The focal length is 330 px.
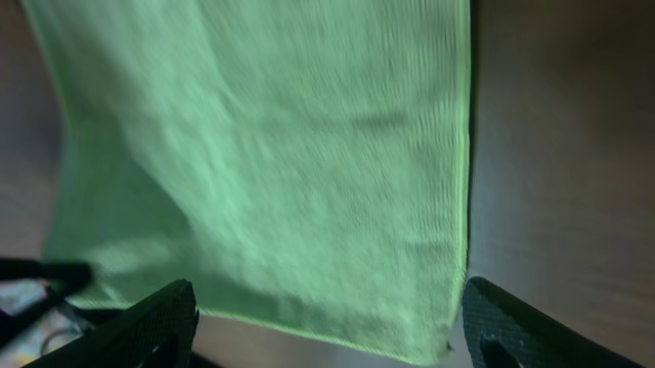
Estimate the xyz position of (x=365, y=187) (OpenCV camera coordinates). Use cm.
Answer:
(2.2, 0.3, 17.5)

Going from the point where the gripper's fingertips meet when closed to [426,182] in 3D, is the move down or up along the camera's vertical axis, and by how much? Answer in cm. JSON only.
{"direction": "up", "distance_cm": 3.5}

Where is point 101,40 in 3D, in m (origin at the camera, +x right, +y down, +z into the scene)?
(-0.152, -0.097, 0.224)

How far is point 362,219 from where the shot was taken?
185 millimetres

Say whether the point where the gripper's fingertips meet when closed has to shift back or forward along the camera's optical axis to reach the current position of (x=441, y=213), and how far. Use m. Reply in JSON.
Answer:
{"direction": "forward", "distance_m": 0.066}

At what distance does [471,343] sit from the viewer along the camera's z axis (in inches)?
3.39

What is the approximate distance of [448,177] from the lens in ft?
0.496

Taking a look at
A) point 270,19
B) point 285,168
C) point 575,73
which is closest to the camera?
point 575,73

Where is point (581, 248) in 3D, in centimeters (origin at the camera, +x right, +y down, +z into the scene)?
(10.8, 2.8, 13.8)

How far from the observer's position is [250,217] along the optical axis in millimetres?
231

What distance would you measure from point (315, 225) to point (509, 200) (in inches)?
4.21

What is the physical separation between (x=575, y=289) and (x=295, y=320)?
186mm

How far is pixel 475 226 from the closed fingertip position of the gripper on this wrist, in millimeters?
95

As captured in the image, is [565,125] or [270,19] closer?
[565,125]

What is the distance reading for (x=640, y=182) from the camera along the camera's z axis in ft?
0.390

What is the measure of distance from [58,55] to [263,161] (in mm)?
198

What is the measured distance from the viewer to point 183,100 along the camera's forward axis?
21.1cm

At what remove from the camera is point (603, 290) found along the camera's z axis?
14.1 cm

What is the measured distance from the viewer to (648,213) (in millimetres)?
122

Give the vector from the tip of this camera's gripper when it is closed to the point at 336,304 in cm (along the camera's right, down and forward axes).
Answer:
(0.8, 4.9, 13.4)

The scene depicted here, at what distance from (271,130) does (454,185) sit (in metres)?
0.101

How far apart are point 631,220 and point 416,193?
8.2 cm

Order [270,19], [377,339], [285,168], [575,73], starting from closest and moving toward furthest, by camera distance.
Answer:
[575,73] < [270,19] < [285,168] < [377,339]

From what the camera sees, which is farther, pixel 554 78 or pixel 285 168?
pixel 285 168

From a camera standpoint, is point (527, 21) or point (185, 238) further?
point (185, 238)

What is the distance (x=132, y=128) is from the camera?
0.252 metres
